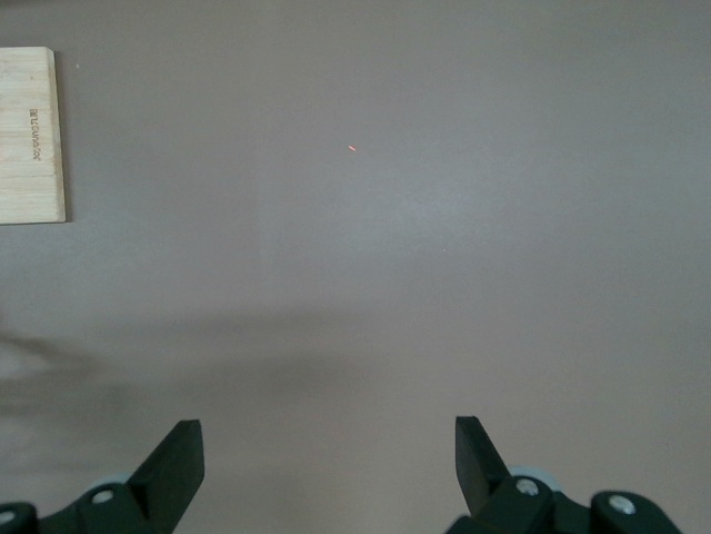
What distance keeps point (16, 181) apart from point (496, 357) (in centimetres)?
73.3

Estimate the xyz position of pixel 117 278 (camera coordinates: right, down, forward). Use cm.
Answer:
(-35.6, 1.5, 63.0)

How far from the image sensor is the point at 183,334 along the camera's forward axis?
63.4 centimetres

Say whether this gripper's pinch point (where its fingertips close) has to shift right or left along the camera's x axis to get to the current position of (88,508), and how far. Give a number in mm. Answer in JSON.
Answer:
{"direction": "left", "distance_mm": 52}

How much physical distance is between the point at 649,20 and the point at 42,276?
95.9cm

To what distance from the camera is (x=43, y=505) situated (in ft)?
2.109

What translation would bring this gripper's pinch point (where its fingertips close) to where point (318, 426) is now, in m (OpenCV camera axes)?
(-0.049, 0.176, 0.477)

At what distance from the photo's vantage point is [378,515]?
25.49 inches

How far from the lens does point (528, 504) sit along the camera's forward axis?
98 mm

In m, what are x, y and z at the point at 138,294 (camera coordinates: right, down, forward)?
(-0.325, 0.038, 0.631)

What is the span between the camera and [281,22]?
24.14 inches

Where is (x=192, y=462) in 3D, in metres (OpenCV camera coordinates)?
(-0.055, 0.064, 0.141)

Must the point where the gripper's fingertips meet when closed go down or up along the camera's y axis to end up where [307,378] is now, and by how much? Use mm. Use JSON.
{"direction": "down", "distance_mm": 103}

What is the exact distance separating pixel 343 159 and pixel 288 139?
85mm

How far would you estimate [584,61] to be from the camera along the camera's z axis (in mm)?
616

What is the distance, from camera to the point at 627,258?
62.9cm

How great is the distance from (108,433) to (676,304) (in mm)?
870

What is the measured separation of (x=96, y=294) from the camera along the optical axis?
631 millimetres

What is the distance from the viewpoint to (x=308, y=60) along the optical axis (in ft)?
2.020

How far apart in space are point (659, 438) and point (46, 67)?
41.13 inches

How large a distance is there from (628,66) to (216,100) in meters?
0.598

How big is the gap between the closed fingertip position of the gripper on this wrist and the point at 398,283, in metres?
0.474
